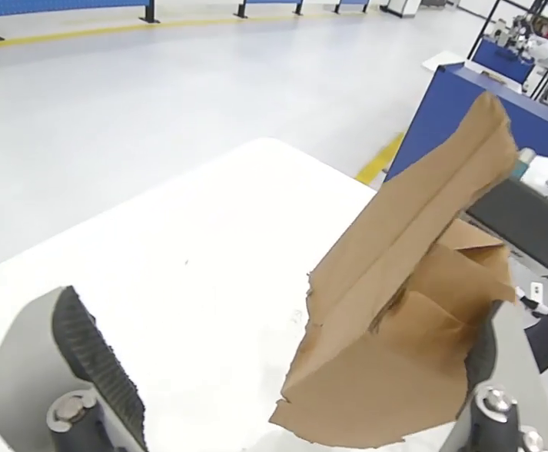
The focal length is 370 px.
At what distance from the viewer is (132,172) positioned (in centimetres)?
178.4

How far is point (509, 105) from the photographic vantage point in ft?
4.01

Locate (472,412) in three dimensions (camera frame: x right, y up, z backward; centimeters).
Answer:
(4.6, -4.2, -7.6)

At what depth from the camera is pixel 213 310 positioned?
1.494 feet

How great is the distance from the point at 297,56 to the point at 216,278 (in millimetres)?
3800

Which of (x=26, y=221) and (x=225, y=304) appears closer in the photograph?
(x=225, y=304)

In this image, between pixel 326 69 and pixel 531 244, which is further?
pixel 326 69

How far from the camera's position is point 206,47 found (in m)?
3.38

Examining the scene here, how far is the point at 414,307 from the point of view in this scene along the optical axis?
0.380 feet

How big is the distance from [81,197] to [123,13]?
2544mm

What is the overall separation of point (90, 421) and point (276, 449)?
318 mm

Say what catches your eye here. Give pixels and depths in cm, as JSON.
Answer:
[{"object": "carton", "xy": [395, 327], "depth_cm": 11.9}]

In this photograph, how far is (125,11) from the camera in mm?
3447

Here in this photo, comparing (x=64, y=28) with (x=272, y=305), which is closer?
(x=272, y=305)

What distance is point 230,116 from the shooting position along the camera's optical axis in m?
2.48

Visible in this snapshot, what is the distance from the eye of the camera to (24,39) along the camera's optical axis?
2.63 metres

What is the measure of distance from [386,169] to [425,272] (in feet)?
8.09

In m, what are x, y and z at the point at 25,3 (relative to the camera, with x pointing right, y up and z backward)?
(-1.605, 1.436, -2.625)
